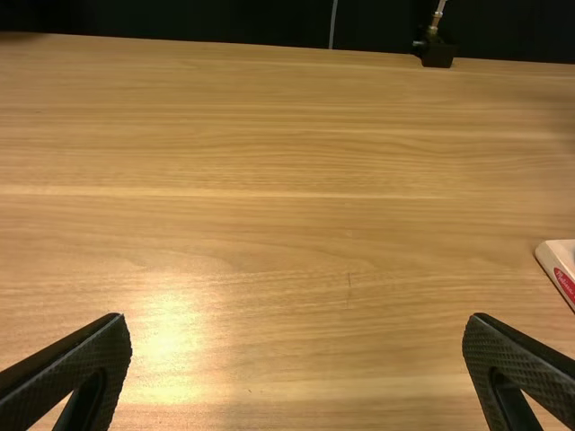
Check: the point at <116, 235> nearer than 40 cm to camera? yep
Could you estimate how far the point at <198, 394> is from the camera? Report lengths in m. 0.189 m
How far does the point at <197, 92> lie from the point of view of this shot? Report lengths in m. 0.429 m
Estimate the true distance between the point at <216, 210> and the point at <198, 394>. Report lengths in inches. 5.6 in
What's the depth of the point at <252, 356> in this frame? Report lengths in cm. 20.7 cm
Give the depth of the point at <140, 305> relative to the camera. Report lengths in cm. 22.4 cm
